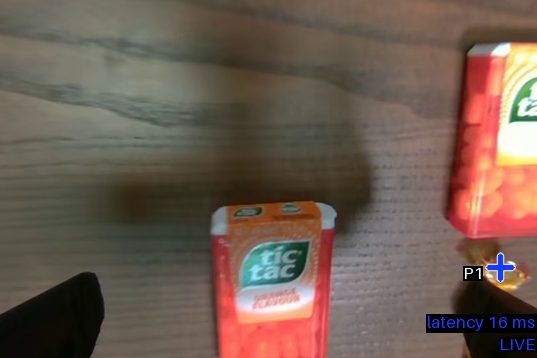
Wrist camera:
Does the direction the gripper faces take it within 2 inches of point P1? nope
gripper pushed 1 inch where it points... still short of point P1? yep
